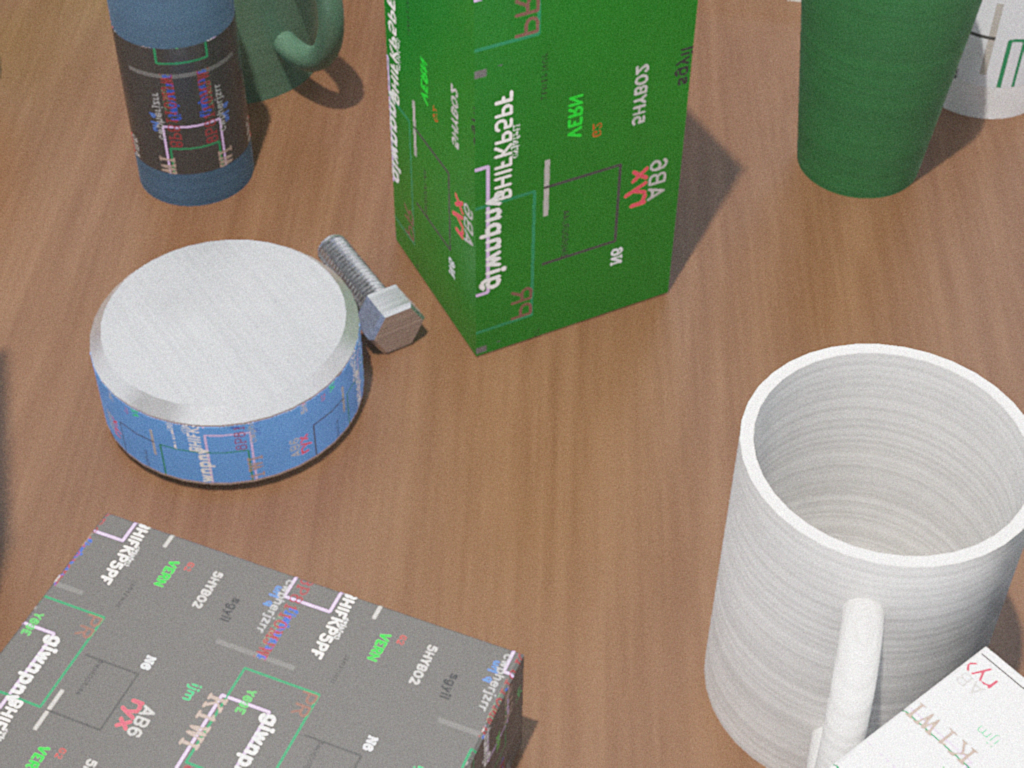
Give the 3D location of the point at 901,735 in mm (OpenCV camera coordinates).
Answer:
(87, 78, 376)

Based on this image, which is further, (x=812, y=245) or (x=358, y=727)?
(x=812, y=245)

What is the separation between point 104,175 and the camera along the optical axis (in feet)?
2.097

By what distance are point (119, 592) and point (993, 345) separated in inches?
12.12

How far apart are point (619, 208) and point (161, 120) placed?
0.170 m

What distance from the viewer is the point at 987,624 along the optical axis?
42.0 cm

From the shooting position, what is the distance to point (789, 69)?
693 millimetres

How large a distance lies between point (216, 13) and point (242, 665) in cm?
25.0

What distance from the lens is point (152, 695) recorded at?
16.67 inches

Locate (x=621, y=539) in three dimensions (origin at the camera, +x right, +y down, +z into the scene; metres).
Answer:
(0.034, 0.048, 0.516)

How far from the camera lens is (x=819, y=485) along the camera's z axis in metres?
0.472

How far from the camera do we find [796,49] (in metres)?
0.703

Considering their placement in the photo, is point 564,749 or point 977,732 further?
point 564,749

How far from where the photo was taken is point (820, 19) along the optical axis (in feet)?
1.926

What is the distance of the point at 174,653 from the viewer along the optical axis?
0.432 meters

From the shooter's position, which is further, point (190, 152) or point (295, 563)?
point (190, 152)

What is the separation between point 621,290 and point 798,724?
0.191 m
